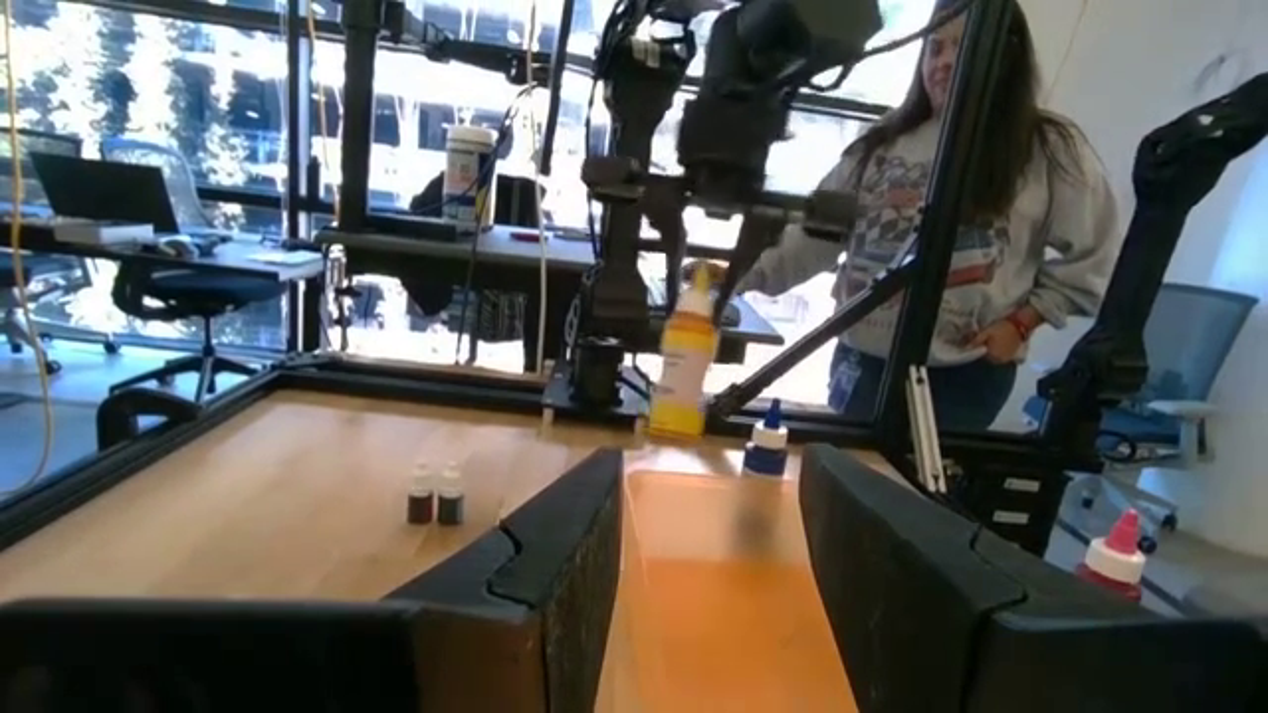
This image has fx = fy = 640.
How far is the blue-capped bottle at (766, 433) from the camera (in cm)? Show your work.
Actual size ≈ 5.7 cm
Edges: (763, 476), (769, 407)
Apparent size = √((769 - 763)² + (476 - 407)²) = 69 px
Distance = focal length · actual size / apparent size = 640 · 5.7 / 69 = 52.9 cm
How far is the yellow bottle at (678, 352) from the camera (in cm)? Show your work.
Actual size ≈ 3.7 cm
Edges: (659, 350), (712, 358)
Apparent size = √((712 - 659)² + (358 - 350)²) = 54 px
Distance = focal length · actual size / apparent size = 640 · 3.7 / 54 = 43.9 cm
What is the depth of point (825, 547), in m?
0.091
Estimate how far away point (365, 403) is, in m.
0.722
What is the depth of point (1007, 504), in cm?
80.3
